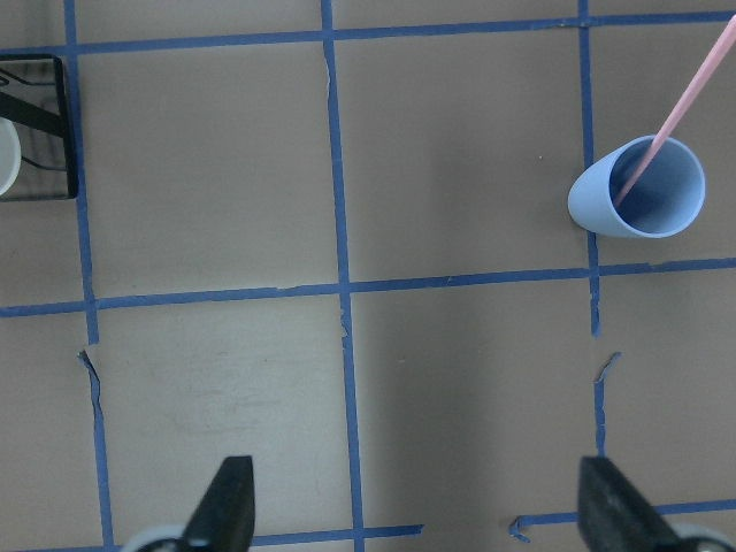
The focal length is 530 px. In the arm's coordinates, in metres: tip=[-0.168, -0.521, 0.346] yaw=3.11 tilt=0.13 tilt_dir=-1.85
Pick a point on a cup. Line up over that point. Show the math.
Cup: at (665, 200)
Going straight down, the gripper lands at: (376, 343)
Offset right in the picture ~ 0.247 m
Offset up in the picture ~ 0.122 m
Picture right, in the arm's axes = (cos(yaw), sin(yaw)) = (cos(3.11), sin(3.11)) = (-1.000, 0.032)
Picture up, in the arm's axes = (-sin(yaw), cos(yaw)) = (-0.032, -1.000)
Move = offset right * picture right + offset up * picture up = 0.247 * (-1.000, 0.032) + 0.122 * (-0.032, -1.000) = (-0.251, -0.114) m
Goal = tip + move = (-0.168, -0.521) + (-0.251, -0.114) = (-0.419, -0.635) m
Distance to move = sqrt((-0.251)**2 + (-0.114)**2) = 0.276 m
Lined up to begin with (within 0.02 m)? 0.276 >= 0.02, so no
